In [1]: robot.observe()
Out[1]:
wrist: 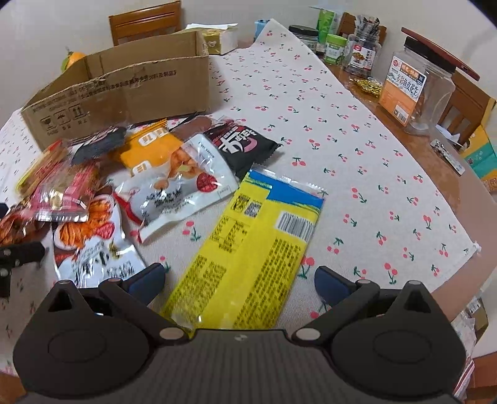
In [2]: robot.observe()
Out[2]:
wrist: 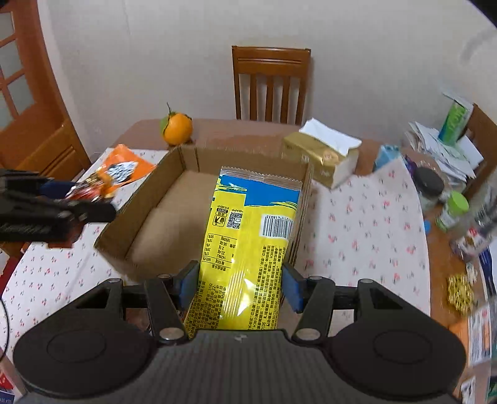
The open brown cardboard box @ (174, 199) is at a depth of 403 millimeters.
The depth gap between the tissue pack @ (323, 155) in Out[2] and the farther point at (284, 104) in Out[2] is 670 millimeters.
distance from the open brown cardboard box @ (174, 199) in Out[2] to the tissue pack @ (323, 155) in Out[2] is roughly 281 millimeters
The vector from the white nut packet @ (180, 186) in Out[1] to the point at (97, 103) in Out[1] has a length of 162 millimeters.
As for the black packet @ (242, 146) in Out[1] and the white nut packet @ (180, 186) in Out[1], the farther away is the black packet.
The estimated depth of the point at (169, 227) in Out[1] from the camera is 172 millimeters.
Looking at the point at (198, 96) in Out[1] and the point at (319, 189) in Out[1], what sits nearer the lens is the point at (319, 189) in Out[1].
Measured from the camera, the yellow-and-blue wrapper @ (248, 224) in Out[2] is 150 millimeters away.
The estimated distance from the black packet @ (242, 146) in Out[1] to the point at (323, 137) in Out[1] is 105 millimeters.
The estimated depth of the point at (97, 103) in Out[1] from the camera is 206 millimeters.
